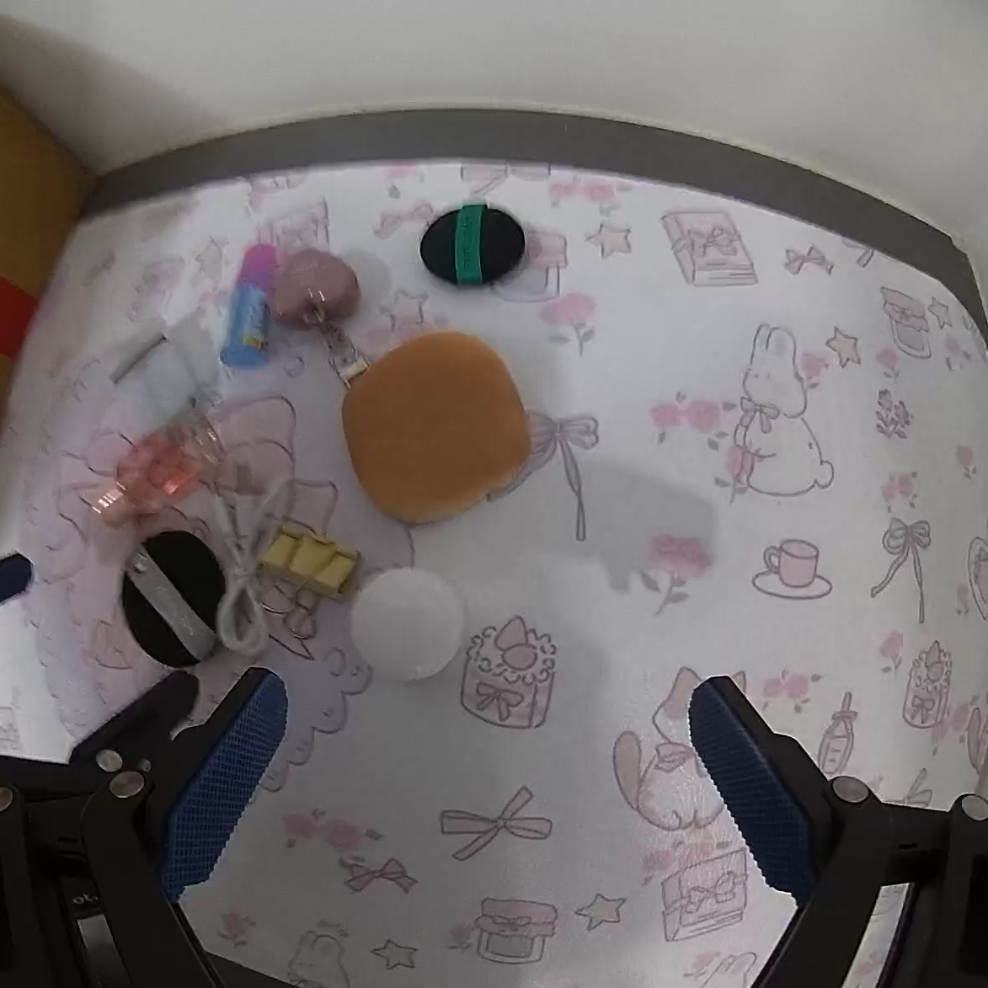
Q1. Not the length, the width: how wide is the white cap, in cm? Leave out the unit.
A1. 3.7

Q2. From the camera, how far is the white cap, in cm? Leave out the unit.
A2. 16.1

